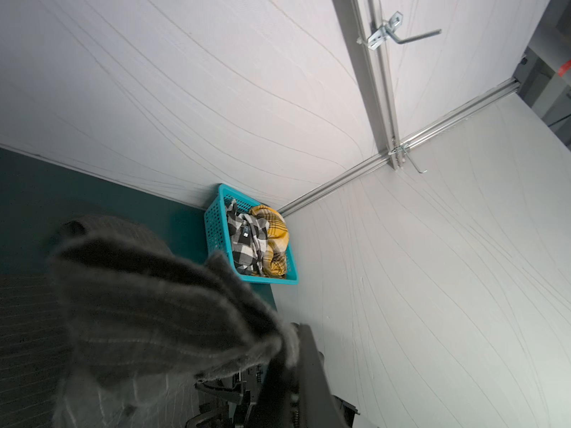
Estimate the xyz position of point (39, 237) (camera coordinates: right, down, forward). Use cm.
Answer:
(-36.8, 3.3, 37.0)

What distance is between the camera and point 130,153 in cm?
47.0

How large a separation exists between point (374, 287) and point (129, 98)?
0.737 metres

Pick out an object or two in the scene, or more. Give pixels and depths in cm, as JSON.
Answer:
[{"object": "small dark tag", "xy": [246, 233], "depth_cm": 67.0}, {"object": "black-and-white checked garment", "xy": [243, 255], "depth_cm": 63.1}, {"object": "teal basket", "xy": [213, 237], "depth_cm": 64.6}]

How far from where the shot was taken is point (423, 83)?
54.3 cm

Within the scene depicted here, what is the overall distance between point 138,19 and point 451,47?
0.563m

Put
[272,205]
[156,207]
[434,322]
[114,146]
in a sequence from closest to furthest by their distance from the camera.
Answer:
1. [114,146]
2. [156,207]
3. [434,322]
4. [272,205]

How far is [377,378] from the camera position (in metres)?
0.686

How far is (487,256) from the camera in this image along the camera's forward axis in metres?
0.619

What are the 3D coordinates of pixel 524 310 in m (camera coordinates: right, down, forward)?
(0.577, 0.216, 0.565)

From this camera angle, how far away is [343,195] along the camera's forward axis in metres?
0.840

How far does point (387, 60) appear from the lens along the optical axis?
0.419 m

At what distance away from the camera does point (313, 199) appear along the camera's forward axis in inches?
34.29

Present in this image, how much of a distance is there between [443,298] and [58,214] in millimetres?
868

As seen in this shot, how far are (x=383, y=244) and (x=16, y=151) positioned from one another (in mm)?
839

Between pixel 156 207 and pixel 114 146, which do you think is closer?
pixel 114 146

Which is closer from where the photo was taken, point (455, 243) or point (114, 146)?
point (114, 146)

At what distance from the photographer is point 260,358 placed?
86 mm
